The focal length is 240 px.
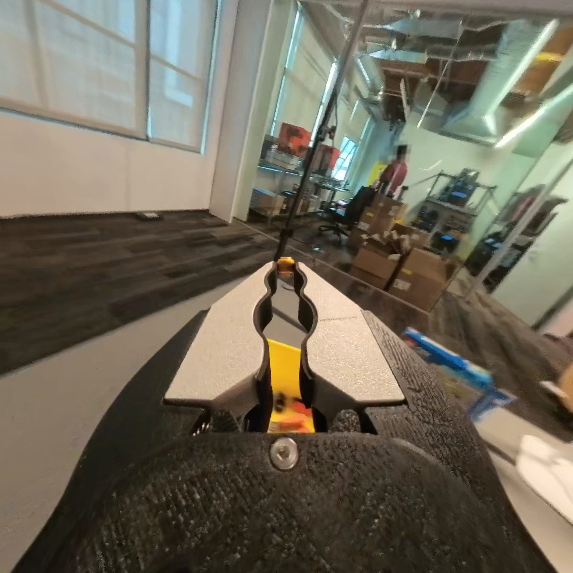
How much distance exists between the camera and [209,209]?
3501 millimetres

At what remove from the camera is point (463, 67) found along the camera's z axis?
395.5 centimetres

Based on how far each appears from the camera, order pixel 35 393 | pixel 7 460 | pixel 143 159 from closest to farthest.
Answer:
pixel 7 460, pixel 35 393, pixel 143 159

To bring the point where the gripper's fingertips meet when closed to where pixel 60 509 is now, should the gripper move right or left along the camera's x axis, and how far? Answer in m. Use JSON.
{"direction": "left", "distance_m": 0.043}

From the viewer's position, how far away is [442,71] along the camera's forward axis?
4.106 meters

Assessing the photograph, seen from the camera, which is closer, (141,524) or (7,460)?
(141,524)

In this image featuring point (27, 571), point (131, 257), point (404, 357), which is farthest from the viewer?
point (131, 257)

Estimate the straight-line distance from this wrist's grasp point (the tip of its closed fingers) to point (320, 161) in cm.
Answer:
494.6

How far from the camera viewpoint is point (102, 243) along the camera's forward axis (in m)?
1.977

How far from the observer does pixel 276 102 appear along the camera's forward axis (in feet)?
12.338

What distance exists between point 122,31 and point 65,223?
1.646 metres

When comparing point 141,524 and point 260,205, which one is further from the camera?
point 260,205

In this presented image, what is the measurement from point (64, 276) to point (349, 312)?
2.015 meters

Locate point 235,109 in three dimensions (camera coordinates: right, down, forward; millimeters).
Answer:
(-605, -2123, 2876)

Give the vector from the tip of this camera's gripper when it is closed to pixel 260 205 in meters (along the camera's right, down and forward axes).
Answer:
(-0.410, -1.254, 3.622)

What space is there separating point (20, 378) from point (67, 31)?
2674 mm

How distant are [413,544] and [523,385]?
2.900 meters

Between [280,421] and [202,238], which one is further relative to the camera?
[202,238]

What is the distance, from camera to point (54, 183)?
195.9 cm

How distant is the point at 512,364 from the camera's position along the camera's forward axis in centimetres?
228.6

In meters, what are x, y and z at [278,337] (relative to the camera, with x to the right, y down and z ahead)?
(-0.019, 0.121, 0.575)

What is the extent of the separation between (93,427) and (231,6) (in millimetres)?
3770

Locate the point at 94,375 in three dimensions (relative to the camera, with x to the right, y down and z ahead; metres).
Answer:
(-0.295, 0.137, 0.369)

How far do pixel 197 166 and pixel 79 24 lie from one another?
1382 mm

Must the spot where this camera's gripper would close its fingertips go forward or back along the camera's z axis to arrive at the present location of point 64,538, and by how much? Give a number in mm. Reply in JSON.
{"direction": "back", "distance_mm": 111}

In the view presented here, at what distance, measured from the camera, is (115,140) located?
2.176m

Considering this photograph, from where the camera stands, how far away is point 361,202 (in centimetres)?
383.1
